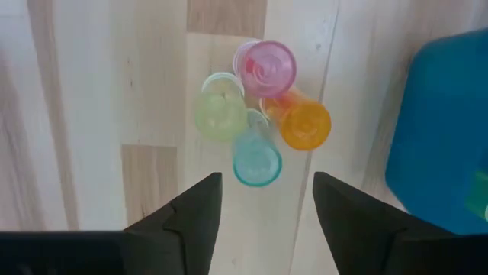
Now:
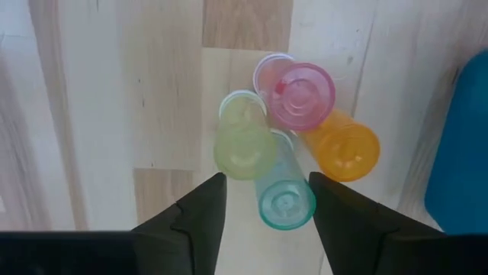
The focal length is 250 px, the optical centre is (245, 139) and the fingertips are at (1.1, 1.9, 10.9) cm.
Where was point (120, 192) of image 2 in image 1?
[108, 168]
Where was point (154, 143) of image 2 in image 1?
[141, 120]
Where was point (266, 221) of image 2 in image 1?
[240, 178]
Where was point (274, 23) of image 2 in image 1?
[252, 13]
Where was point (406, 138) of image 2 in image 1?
[368, 121]
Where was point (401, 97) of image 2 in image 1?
[363, 82]
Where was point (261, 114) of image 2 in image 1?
[240, 95]
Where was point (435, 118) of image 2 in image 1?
[392, 103]
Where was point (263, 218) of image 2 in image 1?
[237, 176]
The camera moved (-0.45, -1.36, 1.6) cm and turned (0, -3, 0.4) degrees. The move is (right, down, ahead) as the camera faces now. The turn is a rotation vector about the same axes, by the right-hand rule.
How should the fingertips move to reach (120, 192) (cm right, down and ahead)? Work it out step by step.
Same point in image 1: (108, 168)
Lens distortion: small
With the camera's turn undone = (108, 168) rotated by (0, 3, -0.4) degrees = (125, 168)
Disparity in y = 168 − 192 = -24 px
Pixels from centre = 168 − 139 = 29 px
Depth = (focal length × move down − pixels from centre × move ahead) ÷ disparity = (250 × (-1.36) − 29 × 1.6) ÷ (-24) = (-340 − 46.4) ÷ (-24) = -386.4 ÷ (-24) = 16.1 cm
Right of the camera = (x − centre x) × depth ÷ focal length = (120 − 245) × 16.1 ÷ 250 = -8.1 cm
Down from the camera = (y − centre y) × depth ÷ focal length = (192 − 139) × 16.1 ÷ 250 = 3.4 cm
Offset = (right, down, depth) − fingertips = (-8.1, 3.4, 16.1) − (1.1, 1.9, 10.9) = (-9.2, 1.5, 5.2) cm
Would closing now pinch that exact spot? no
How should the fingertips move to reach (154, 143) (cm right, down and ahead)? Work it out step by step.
Same point in image 1: (141, 120)
Lens distortion: small
With the camera's turn undone = (141, 120) rotated by (0, 3, -0.4) degrees = (156, 121)
Disparity in y = 121 − 143 = -22 px
Pixels from centre = 121 − 139 = -18 px
Depth = (focal length × move down − pixels from centre × move ahead) ÷ disparity = (250 × (-1.36) − (-18) × 1.6) ÷ (-22) = (-340 − (-28.8)) ÷ (-22) = -311.2 ÷ (-22) = 14.1 cm
Right of the camera = (x − centre x) × depth ÷ focal length = (154 − 245) × 14.1 ÷ 250 = -5.1 cm
Down from the camera = (y − centre y) × depth ÷ focal length = (143 − 139) × 14.1 ÷ 250 = 0.2 cm
Offset = (right, down, depth) − fingertips = (-5.1, 0.2, 14.1) − (1.1, 1.9, 10.9) = (-6.2, -1.7, 3.2) cm
Would closing now pinch that exact spot? no
